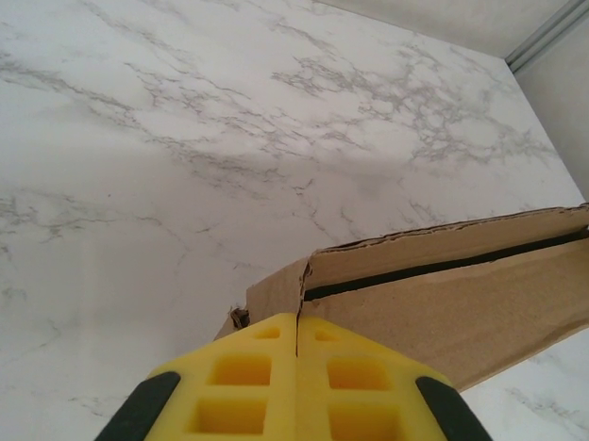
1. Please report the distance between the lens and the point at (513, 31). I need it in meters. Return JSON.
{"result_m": 0.71}
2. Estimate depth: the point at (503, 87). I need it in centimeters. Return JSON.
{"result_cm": 69}
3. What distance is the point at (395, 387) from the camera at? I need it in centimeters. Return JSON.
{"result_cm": 6}
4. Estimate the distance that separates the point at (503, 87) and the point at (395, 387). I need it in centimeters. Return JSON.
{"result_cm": 78}
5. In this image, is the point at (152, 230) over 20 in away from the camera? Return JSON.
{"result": false}
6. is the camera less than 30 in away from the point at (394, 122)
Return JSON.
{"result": true}
